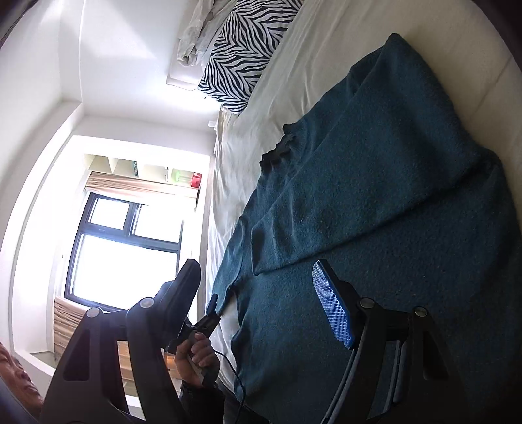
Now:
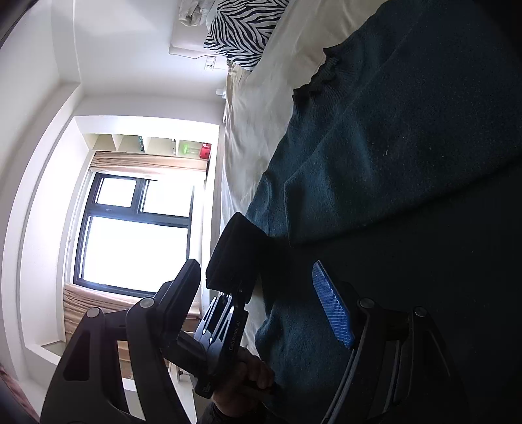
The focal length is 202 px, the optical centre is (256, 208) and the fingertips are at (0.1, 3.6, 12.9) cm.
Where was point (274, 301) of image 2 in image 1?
[244, 315]
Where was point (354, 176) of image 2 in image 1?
[288, 231]
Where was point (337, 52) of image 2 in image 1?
[292, 130]
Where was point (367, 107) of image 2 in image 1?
[299, 185]
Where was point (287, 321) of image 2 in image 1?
[252, 327]
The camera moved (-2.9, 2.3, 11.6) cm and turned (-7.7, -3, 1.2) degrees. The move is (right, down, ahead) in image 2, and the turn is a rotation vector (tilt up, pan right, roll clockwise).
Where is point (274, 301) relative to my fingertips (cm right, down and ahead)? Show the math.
In image 1: (244, 315)
Lens distortion: too large to triangulate
Depth by eye ≈ 29.2 cm
Right of the camera ≈ 2.8 cm
Down from the camera ≈ 14.6 cm
Offset = (right, down, depth) - fingertips = (2.8, 14.6, 29.2) - (0.1, 3.6, 12.9) = (2.7, 11.0, 16.3) cm
If I closed now, would that point be between the fingertips? no
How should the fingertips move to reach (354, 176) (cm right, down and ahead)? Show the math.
In image 1: (288, 231)
Lens distortion: too large to triangulate
Depth by eye ≈ 16.8 cm
Right of the camera ≈ 9.0 cm
Down from the camera ≈ -2.9 cm
Offset = (right, down, depth) - fingertips = (9.0, -2.9, 16.8) - (0.1, 3.6, 12.9) = (8.9, -6.5, 3.9) cm
If I closed now, would that point be between the fingertips? no
